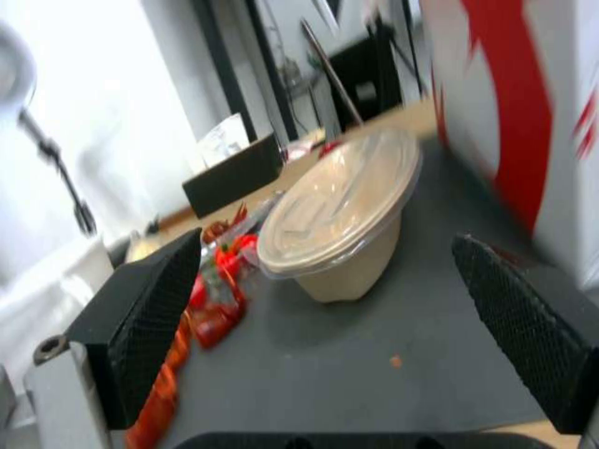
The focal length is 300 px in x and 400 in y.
Prompt: Which one is closer up, the bag at pixel (518, 105) or the spot at pixel (231, 344)?
Response: the bag at pixel (518, 105)

Prompt: Which one is closer up, the spot at pixel (63, 49) or the spot at pixel (415, 317)?
Response: the spot at pixel (415, 317)

Prompt: Which one is closer up, the spot at pixel (57, 87) or the spot at pixel (63, 229)?
Response: the spot at pixel (57, 87)

Prompt: Which one is closer up, the spot at pixel (181, 24) or the spot at pixel (266, 62)?
Response: the spot at pixel (181, 24)

